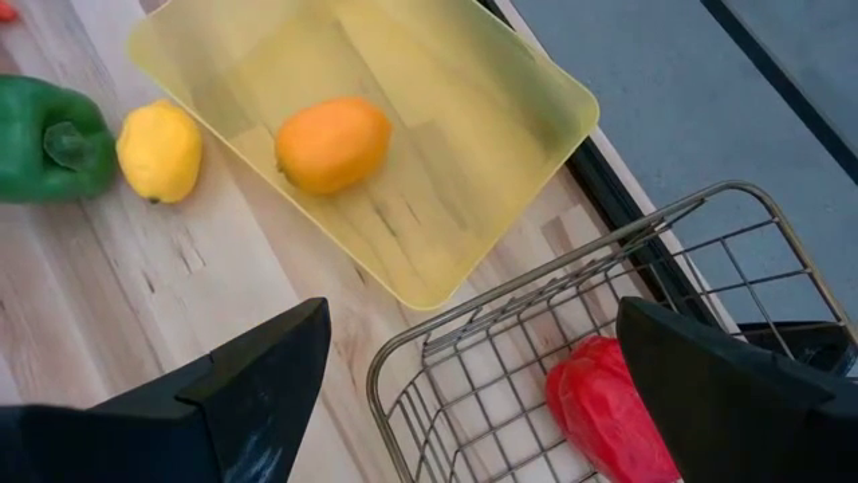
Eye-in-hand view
To reach the orange lemon, does the red toy pepper need to go left or right, judging by the image?
left
Down or up: in the picture, where is the red toy pepper compared with the orange lemon?
down
Does a 0.43 meters forward stroke of the gripper carry the fingertips past the orange lemon? Yes or no?
yes
